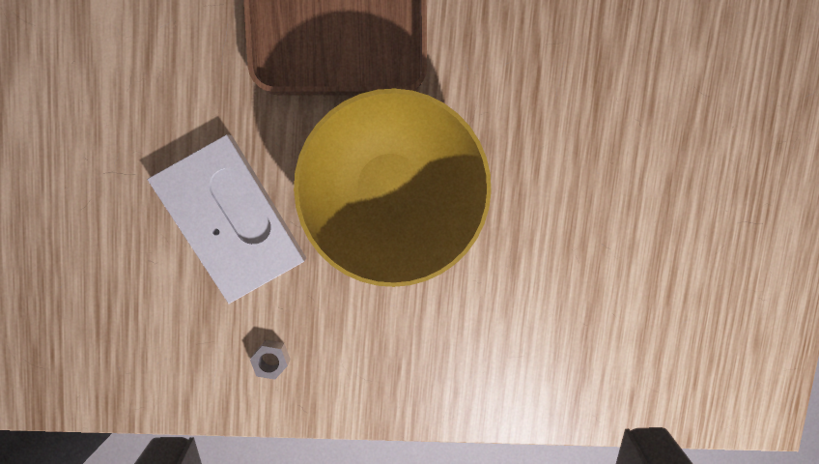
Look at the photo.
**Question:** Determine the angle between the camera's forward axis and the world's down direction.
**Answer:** 10 degrees

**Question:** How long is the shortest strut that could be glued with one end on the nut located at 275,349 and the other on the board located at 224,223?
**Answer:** 0.042 m

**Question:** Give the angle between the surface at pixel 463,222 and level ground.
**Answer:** 67 degrees

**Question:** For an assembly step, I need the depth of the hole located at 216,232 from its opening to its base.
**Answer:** 0.007 m

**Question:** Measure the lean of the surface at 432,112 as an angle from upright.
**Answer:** 16 degrees

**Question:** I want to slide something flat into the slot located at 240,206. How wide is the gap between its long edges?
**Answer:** 0.027 m

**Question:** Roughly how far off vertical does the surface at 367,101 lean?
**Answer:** 11 degrees

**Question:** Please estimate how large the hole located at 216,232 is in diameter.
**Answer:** 0.005 m

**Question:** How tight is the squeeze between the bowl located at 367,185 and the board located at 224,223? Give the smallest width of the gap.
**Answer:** 0.031 m

